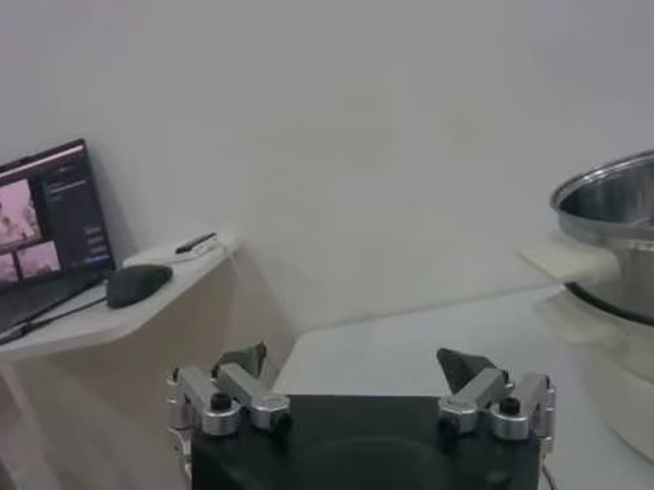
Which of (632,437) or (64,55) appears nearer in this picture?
(632,437)

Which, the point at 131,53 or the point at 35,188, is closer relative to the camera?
the point at 131,53

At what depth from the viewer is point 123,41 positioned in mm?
765

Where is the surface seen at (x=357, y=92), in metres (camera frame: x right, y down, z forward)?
(0.049, -0.244, 0.702)

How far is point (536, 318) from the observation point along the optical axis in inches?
24.69

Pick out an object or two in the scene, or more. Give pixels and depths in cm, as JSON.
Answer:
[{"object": "laptop", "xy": [28, 213], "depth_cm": 85.5}]

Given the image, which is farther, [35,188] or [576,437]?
[35,188]

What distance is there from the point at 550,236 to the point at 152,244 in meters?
0.710

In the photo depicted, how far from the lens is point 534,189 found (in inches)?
26.80

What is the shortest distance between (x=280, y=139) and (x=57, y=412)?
0.834 metres

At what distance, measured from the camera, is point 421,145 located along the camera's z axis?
702 mm

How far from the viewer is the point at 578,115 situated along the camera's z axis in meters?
0.640

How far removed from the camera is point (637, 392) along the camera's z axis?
0.343 m

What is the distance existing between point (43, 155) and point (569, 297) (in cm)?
90.3

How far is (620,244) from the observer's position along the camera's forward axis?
1.002 ft

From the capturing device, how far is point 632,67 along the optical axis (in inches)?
23.94

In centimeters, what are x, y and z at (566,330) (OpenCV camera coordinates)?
(20.0, 7.2, 36.0)

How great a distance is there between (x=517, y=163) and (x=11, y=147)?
3.078ft
